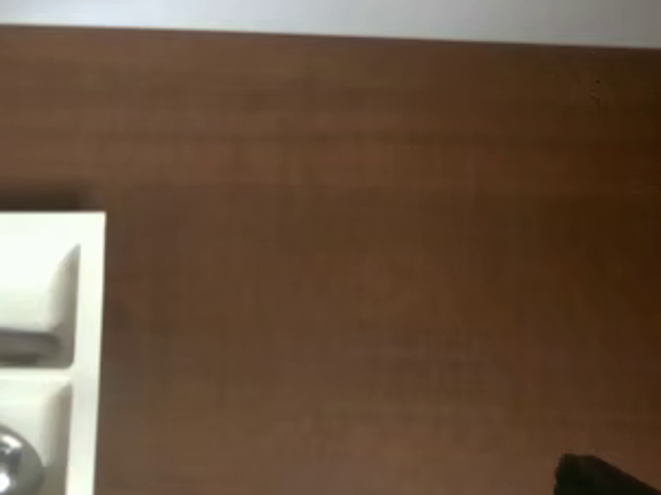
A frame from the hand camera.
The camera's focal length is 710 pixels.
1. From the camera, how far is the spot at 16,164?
From the lens, the spot at 16,164 is about 0.557 m away.
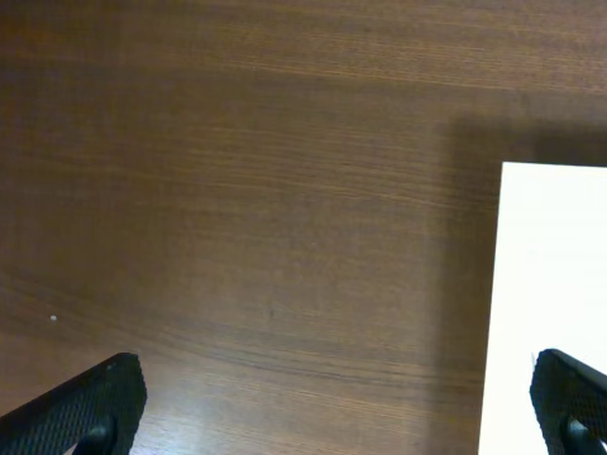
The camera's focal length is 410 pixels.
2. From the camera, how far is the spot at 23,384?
From the lens, the spot at 23,384 is about 0.437 m away.
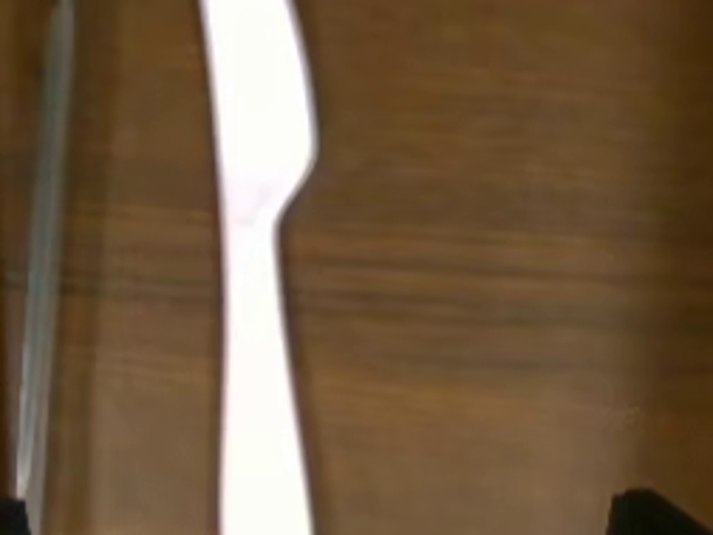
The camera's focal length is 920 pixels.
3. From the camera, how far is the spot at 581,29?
From the lens, the spot at 581,29 is about 0.208 m away.
